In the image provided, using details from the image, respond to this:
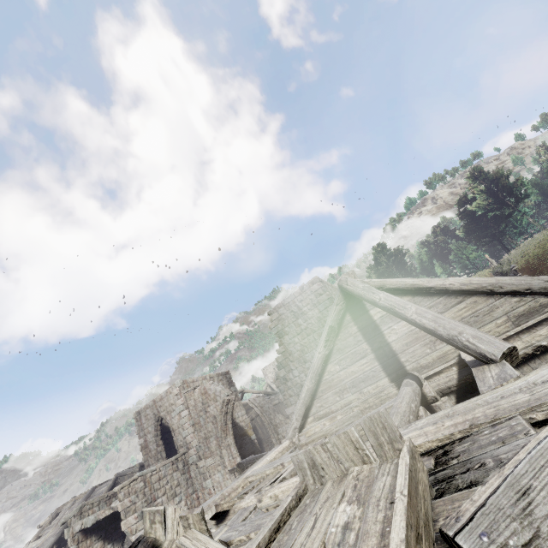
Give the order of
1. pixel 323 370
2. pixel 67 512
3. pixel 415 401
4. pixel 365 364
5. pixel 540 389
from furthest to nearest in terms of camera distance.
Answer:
pixel 67 512, pixel 323 370, pixel 365 364, pixel 415 401, pixel 540 389

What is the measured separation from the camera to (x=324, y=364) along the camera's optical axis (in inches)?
340

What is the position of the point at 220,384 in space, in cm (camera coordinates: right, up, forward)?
(-392, -806, 2006)

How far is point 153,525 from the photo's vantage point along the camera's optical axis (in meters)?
2.57

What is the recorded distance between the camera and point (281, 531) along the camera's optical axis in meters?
1.68

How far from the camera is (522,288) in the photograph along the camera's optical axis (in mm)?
6402

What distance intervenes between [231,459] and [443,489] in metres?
19.6

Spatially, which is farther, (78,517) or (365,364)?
(78,517)

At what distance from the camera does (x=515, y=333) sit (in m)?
6.51

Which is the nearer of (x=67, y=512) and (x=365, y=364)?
(x=365, y=364)

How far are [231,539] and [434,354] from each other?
648cm

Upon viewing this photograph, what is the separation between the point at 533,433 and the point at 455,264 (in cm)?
5931

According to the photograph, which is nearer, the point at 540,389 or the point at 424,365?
the point at 540,389

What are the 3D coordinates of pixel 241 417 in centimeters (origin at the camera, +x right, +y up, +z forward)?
(-274, -1226, 2342)

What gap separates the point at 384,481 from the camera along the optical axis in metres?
1.60

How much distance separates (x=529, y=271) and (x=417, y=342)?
19.4 metres

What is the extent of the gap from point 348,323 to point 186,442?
56.5ft

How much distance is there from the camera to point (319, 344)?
342 inches

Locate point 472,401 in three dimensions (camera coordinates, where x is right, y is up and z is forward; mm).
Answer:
(2371, -1521, 3277)

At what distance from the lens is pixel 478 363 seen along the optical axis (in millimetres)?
4754

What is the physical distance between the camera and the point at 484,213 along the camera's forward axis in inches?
1604

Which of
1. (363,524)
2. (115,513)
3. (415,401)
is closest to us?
(363,524)

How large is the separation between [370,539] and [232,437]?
20.1 meters
